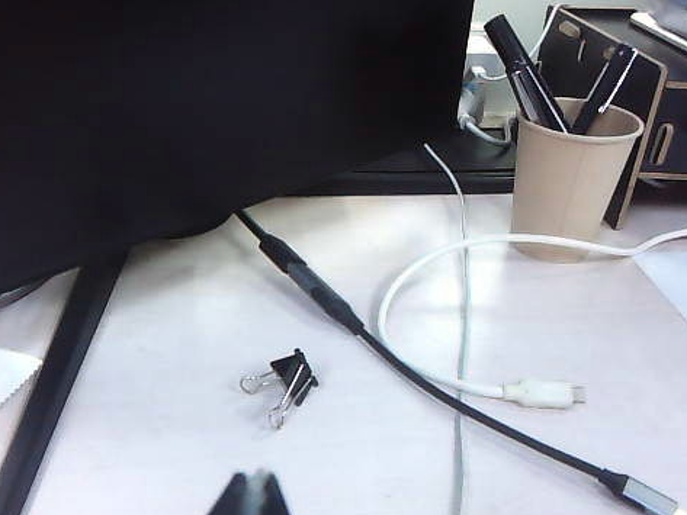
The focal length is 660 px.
Query: Is the spot at pixel <166, 495> nearer to the camera than the spot at pixel <39, 341>, or the other way round?
Result: The spot at pixel <166, 495>.
Query: Is the spot at pixel <539, 138> nearer to the camera than the spot at pixel <186, 453>, or the other way round?
Result: The spot at pixel <186, 453>.
Query: Is the spot at pixel <543, 274> nearer to the camera than the spot at pixel <445, 395>, or the other way round?
Result: The spot at pixel <445, 395>.
Query: Tell me how far into the scene the spot at pixel <618, 196> sits, measured from the camera.
Result: 19.0 inches.
Query: Can you measure the spot at pixel <618, 196> to the spot at pixel <543, 274>?
Result: 4.0 inches.
